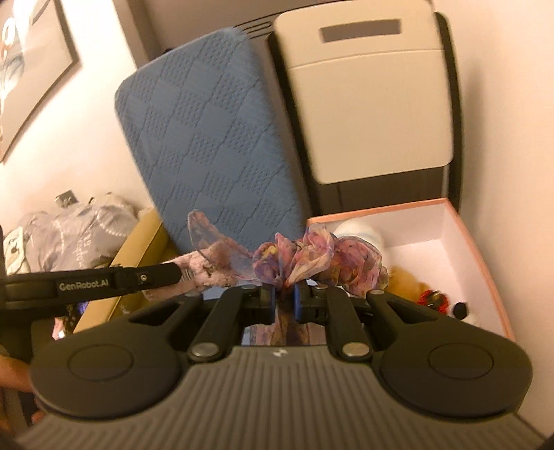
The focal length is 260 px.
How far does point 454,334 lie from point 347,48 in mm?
435

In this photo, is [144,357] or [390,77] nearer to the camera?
[144,357]

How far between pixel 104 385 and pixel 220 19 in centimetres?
81.4

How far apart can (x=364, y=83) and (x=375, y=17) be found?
0.416ft

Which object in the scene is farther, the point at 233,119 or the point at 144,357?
the point at 233,119

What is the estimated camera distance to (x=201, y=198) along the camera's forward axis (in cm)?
52.4

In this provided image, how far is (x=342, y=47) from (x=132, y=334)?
0.453 metres

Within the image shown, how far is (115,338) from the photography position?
2.14 inches

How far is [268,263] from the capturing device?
12.0 centimetres

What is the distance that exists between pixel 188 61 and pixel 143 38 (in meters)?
0.417

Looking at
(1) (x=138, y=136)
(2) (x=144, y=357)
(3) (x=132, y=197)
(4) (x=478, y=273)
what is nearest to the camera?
(2) (x=144, y=357)

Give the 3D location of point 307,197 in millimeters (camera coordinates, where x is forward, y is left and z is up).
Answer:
(503, -50, 57)

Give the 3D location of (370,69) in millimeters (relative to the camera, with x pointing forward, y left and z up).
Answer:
(355, -147, 262)

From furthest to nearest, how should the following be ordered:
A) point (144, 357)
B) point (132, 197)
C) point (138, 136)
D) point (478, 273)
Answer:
1. point (132, 197)
2. point (138, 136)
3. point (478, 273)
4. point (144, 357)

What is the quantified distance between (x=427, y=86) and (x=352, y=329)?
44.4 cm

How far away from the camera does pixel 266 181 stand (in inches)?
18.73

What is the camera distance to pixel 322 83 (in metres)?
0.381

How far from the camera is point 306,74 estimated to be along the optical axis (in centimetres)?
37.6

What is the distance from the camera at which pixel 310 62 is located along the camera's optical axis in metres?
0.363

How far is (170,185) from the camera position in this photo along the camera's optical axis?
51.9 cm

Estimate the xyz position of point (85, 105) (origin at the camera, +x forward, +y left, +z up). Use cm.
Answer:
(72.8, 80.5, 49.3)

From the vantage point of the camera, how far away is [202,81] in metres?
0.380

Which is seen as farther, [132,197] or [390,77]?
[132,197]
